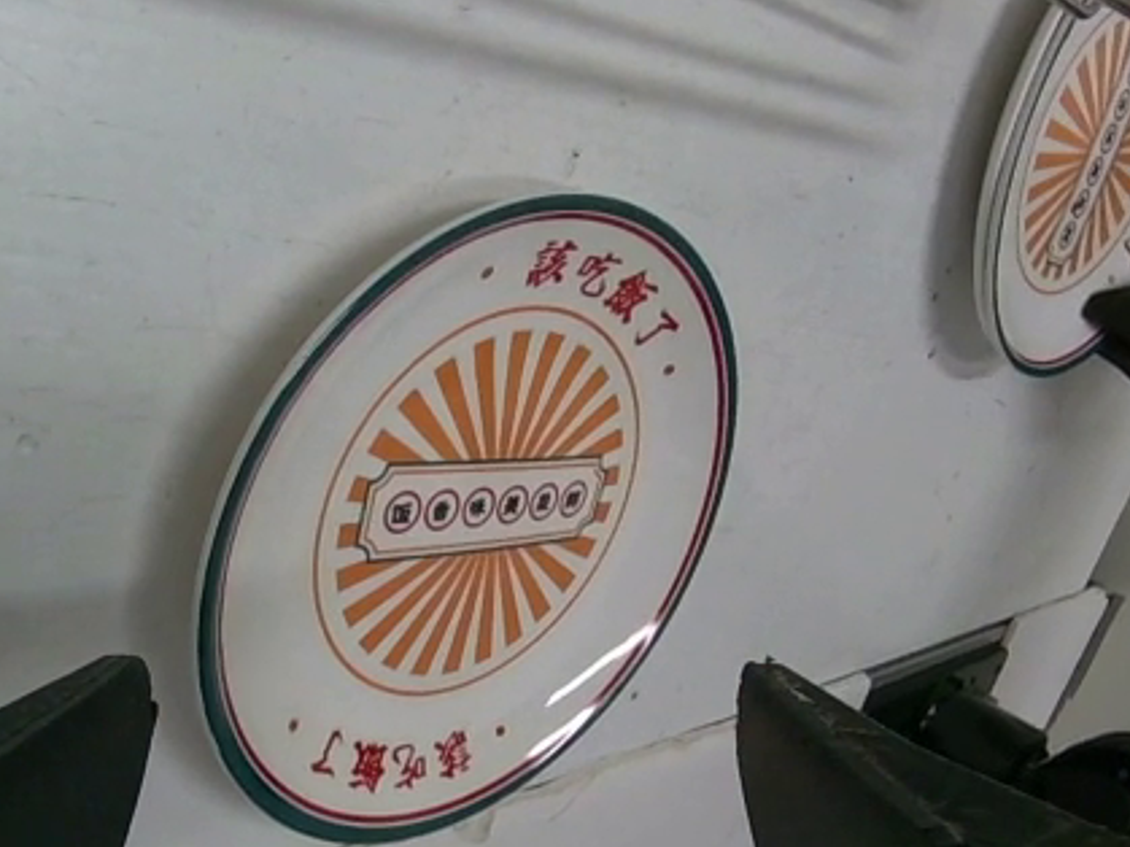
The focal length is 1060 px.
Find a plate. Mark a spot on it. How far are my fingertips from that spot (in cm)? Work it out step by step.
Where the fingertips would meet: pixel (437, 685), depth ≈ 14.9 cm
Plate: pixel (470, 503), depth ≈ 27.9 cm
Ahead = object depth − fingertip depth = 27.9 − 14.9 = 13.0 cm
Right of the fingertips ≈ 0.4 cm
Down from the fingertips ≈ -3.3 cm
Distance = √(ahead² + right² + down²) = √(13.0² + 0.4² + (-3.3)²) = 13.4 cm
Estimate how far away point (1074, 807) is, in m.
0.529
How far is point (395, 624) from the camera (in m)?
0.280
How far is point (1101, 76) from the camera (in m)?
0.398
